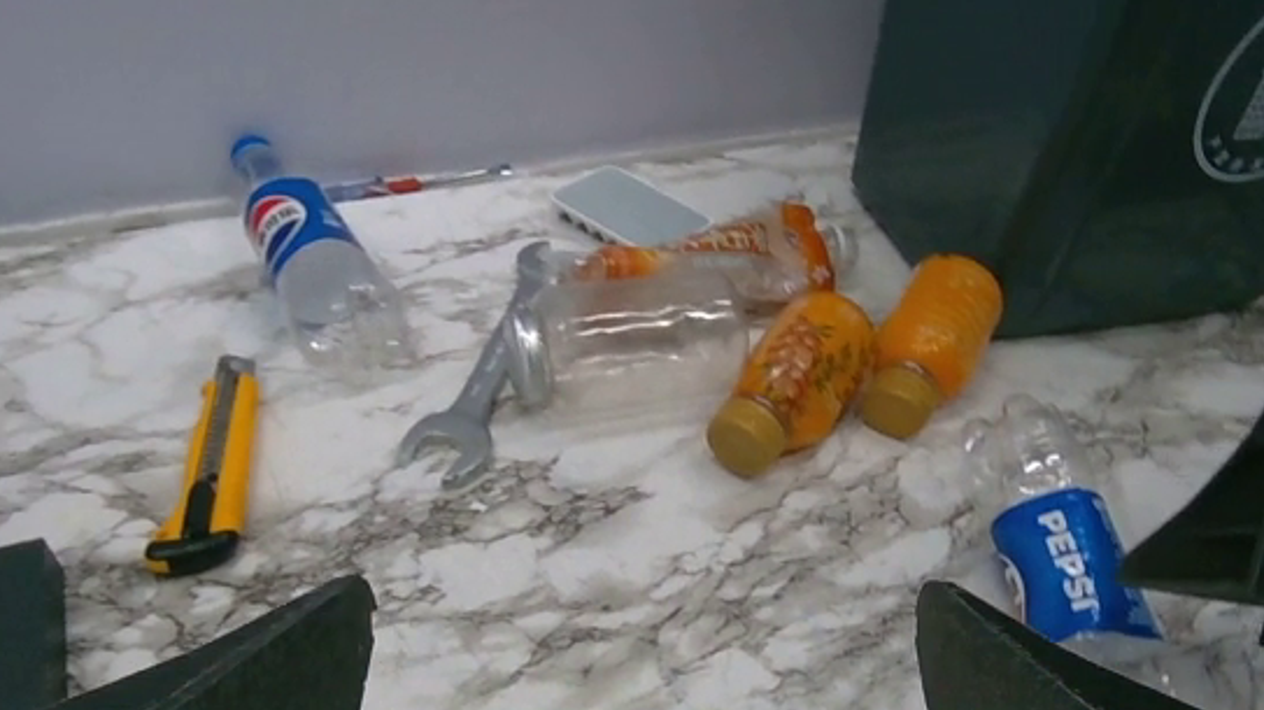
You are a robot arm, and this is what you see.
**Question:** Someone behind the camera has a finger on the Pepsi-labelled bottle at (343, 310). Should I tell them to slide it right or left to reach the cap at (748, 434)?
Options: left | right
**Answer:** right

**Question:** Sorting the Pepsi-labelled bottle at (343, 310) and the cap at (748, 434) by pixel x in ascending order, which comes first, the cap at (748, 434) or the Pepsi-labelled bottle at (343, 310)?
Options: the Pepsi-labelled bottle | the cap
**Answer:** the Pepsi-labelled bottle

